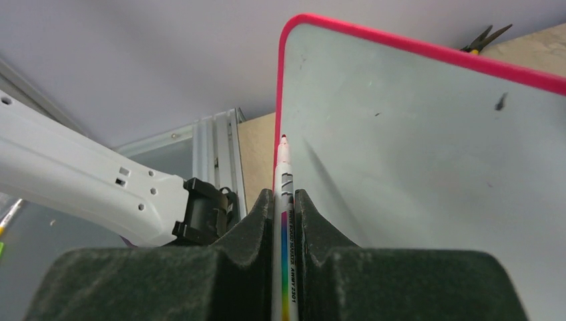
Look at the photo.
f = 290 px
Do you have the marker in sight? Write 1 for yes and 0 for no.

1

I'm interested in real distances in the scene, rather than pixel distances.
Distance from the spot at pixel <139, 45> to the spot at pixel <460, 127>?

0.475 m

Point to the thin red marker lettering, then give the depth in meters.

not in this picture

